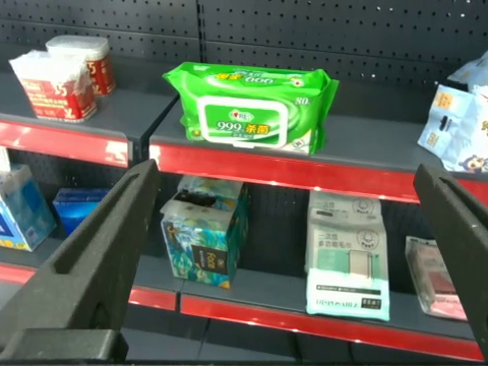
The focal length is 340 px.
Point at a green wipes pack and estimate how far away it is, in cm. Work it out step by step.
Pixel: (254, 107)
Endpoints: (182, 104), (327, 112)
Size in the image = sqrt((327 - 182)^2 + (112 - 104)^2) = 145 px
True size: about 18.5 cm
Distance from the camera = focal length * true size / size in the image = 340 * 18.5 / 145 = 43.4 cm
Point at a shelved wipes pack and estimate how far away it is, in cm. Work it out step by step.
Pixel: (347, 268)
Endpoints: (306, 255), (386, 255)
Size in the image = 386 - 306 = 80 px
True size: about 17.5 cm
Distance from the camera = focal length * true size / size in the image = 340 * 17.5 / 80 = 74.4 cm
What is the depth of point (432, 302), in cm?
71.0
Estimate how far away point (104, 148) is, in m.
0.472
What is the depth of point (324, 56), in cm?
64.2
